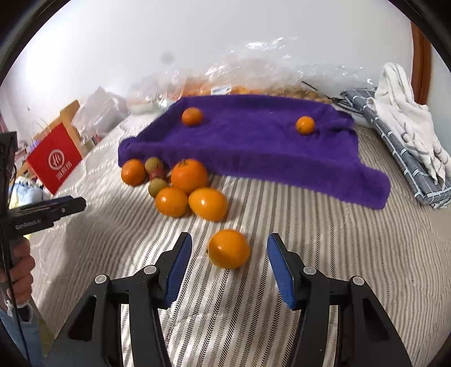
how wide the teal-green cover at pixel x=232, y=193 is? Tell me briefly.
I'd need a view that shows the teal-green cover, and this one doesn't.
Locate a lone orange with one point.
x=229, y=248
